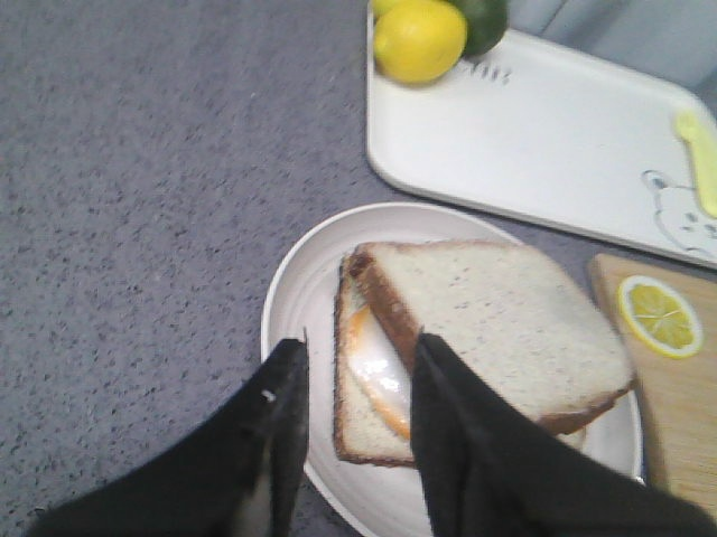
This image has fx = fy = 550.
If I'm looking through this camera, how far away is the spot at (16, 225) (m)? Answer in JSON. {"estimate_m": 0.272}
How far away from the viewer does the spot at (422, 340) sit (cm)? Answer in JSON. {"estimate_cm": 11.5}
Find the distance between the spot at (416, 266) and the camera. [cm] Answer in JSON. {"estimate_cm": 26.8}
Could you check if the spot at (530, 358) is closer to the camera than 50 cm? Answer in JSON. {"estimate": true}
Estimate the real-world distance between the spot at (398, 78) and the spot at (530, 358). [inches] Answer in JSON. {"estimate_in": 10.4}
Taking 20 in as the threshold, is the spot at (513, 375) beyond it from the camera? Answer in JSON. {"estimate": false}
